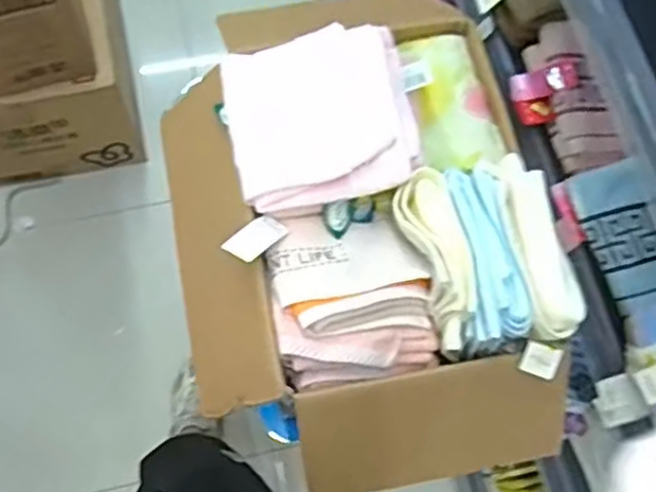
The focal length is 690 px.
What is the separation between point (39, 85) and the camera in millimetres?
1282

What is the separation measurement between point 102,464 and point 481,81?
3.330 ft

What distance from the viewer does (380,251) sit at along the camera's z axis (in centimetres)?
75.3

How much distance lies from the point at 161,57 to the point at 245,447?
3.626ft

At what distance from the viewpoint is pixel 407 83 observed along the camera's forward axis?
79.4 centimetres

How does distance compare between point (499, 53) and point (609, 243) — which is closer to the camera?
point (609, 243)

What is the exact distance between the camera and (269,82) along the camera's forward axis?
773mm

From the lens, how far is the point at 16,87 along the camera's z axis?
1.272 meters

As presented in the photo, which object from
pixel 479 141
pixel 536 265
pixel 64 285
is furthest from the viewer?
pixel 64 285

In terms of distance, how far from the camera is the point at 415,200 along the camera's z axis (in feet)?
2.479

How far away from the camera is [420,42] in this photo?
33.52 inches

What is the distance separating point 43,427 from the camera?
54.70 inches

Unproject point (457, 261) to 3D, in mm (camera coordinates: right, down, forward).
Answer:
(134, 16, 724)

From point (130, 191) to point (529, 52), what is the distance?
3.317 ft

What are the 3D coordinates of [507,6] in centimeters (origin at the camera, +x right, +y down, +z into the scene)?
(24.2, -32.3, 94.4)

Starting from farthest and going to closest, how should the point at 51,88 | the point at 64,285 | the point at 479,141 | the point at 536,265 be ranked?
the point at 64,285 > the point at 51,88 > the point at 479,141 > the point at 536,265

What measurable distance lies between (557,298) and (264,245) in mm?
301

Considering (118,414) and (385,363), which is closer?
(385,363)

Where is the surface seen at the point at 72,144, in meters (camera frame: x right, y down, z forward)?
(-0.551, -0.218, 1.471)

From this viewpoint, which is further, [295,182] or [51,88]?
[51,88]

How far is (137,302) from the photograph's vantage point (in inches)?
58.44

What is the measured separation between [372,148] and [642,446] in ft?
1.837

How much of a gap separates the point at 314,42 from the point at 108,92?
28.69 inches
